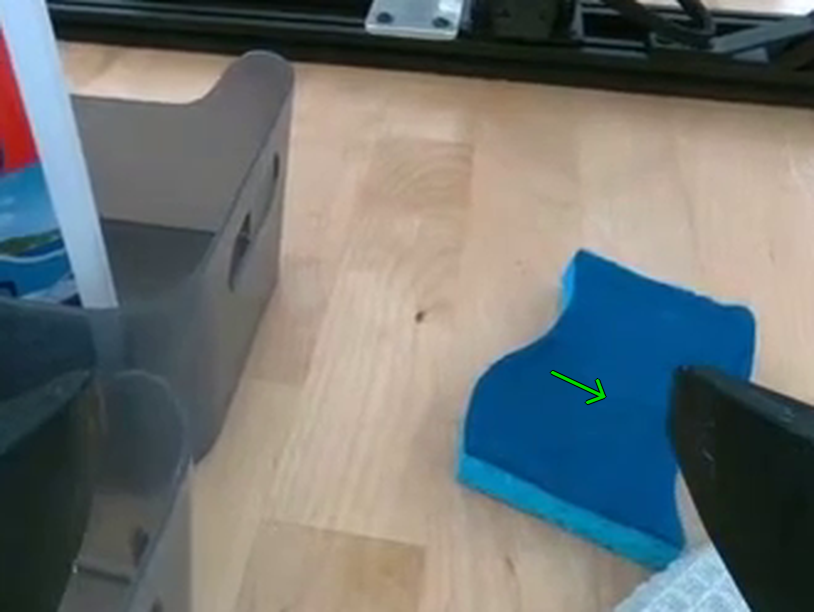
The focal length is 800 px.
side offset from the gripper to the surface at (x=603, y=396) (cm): 8.1 to the right
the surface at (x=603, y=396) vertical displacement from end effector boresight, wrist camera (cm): 6.9 down
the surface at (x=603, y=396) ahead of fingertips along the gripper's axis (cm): 12.0
